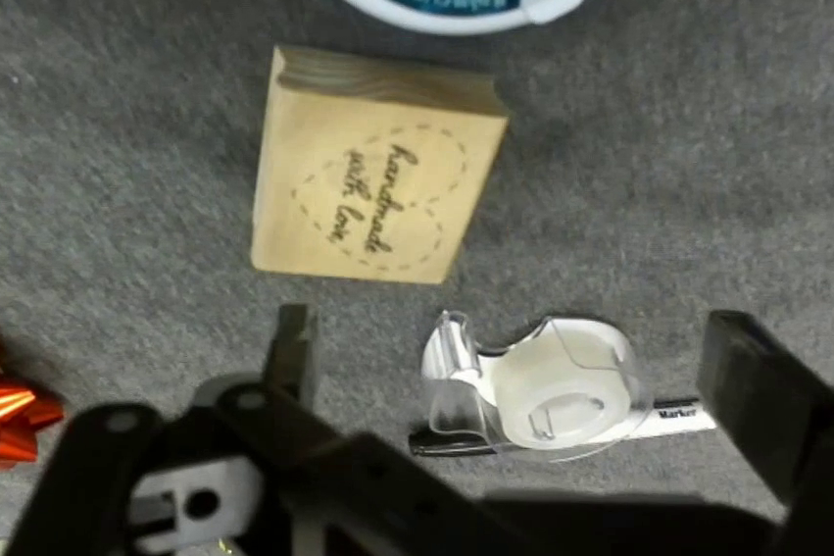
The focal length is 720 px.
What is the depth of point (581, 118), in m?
0.186
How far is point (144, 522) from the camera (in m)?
0.100
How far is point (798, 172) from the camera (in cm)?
20.7
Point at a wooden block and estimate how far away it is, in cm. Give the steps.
Location: (385, 128)
Opposite edges: (261, 156), (483, 184)
Size in pixels = √((483 - 261)² + (184 - 156)²) = 224 px
Real size ≈ 5.1 cm
Distance = focal length × real size / size in pixels = 720 × 5.1 / 224 = 16.4 cm
